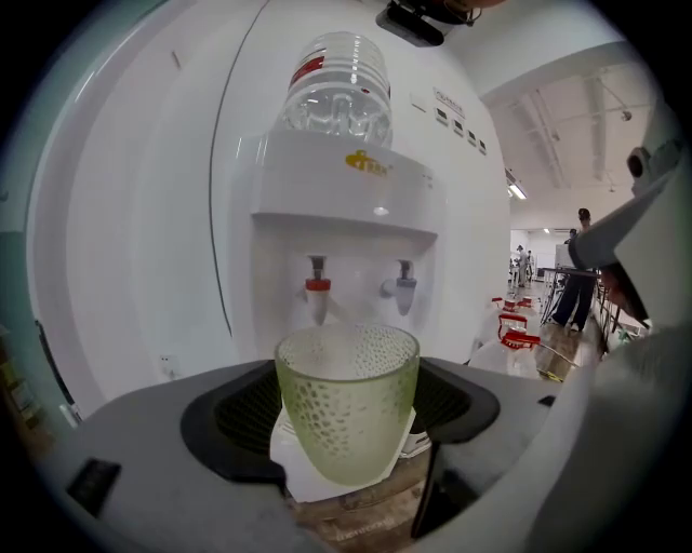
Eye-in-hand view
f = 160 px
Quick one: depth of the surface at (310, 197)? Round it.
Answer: 6 inches
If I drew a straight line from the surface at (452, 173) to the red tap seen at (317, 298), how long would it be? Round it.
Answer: 35 inches
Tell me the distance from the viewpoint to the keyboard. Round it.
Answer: not in view
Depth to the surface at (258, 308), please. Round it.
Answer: 7 inches
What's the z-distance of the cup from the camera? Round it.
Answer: 2 inches
